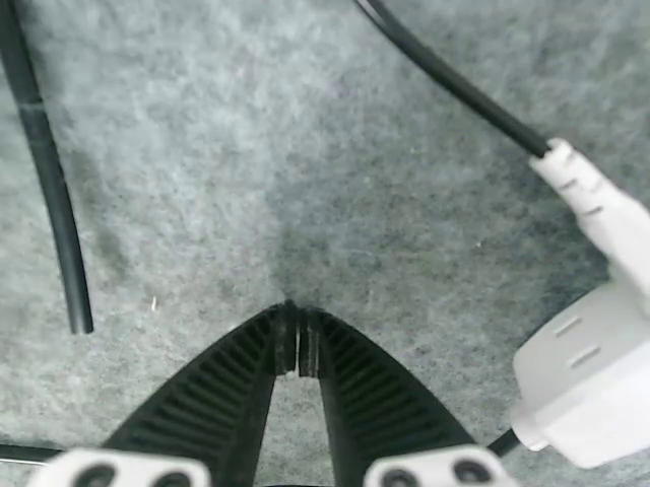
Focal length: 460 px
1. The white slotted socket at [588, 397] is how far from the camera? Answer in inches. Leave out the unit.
3.7
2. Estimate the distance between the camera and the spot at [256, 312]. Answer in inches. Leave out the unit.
4.9
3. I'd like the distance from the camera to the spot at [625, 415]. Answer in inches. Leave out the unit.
3.6
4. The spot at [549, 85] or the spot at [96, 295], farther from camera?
spot at [96, 295]
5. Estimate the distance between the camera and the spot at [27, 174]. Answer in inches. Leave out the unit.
4.3
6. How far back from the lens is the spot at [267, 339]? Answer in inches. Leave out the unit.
4.3
